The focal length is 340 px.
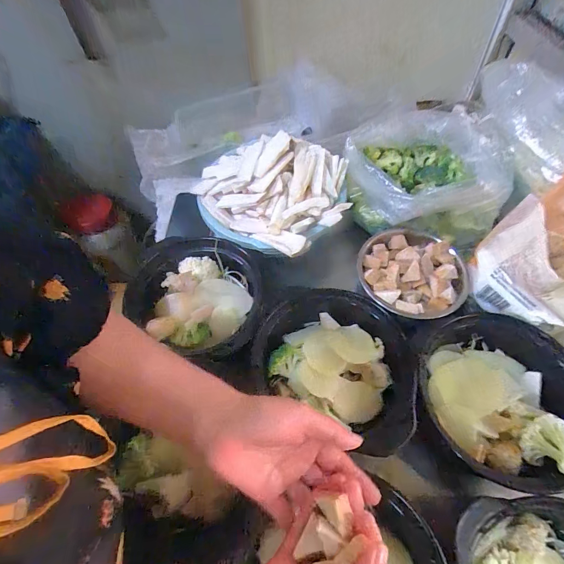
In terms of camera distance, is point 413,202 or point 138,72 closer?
point 413,202

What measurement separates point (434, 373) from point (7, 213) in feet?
2.952

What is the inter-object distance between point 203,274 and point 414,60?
822mm

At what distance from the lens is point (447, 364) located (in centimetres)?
40.5

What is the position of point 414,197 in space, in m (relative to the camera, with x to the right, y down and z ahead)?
(0.172, -0.110, 0.437)

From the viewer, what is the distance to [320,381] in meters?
0.395

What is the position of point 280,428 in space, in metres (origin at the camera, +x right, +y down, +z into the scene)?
(-0.001, 0.110, 0.253)

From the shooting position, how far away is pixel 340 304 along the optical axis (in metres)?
0.429

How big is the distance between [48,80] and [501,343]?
3.514 ft

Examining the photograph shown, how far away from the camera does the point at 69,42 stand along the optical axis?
70.0 centimetres

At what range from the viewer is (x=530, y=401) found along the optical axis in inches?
15.91

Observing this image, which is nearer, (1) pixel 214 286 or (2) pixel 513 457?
(2) pixel 513 457

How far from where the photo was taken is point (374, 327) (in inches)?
17.35

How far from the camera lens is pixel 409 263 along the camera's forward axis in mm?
438

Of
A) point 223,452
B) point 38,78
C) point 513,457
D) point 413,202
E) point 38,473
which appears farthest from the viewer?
point 38,78

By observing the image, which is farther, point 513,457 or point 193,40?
point 193,40

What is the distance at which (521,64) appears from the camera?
2.746ft

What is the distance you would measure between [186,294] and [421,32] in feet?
2.792

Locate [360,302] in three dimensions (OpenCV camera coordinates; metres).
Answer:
(0.099, 0.026, 0.423)

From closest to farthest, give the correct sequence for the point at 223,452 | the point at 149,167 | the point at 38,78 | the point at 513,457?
the point at 223,452 < the point at 513,457 < the point at 149,167 < the point at 38,78

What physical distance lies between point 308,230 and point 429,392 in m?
0.257

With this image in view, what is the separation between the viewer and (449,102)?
917 mm

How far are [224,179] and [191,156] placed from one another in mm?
139
